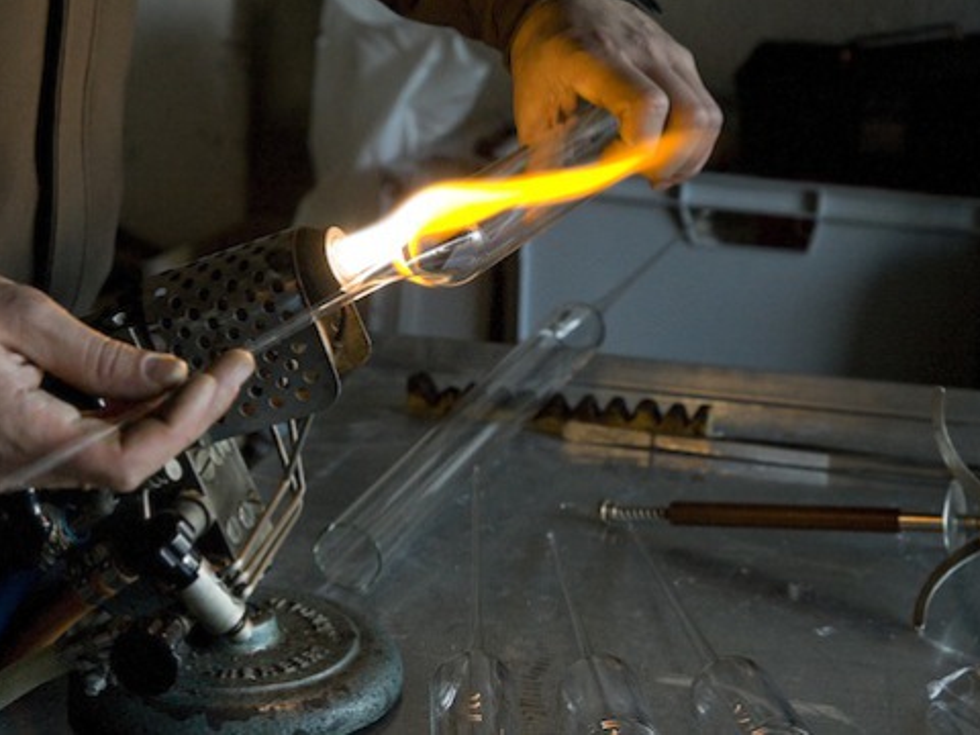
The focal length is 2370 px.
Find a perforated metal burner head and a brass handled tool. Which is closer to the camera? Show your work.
Perforated metal burner head: pixel (250, 319), depth ≈ 94.7 cm
Brass handled tool: pixel (774, 517), depth ≈ 120.1 cm
Compare the depths: 94.7 < 120.1
Closer: perforated metal burner head
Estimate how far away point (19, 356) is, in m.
0.911
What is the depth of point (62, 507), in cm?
95.8
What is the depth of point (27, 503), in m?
0.944
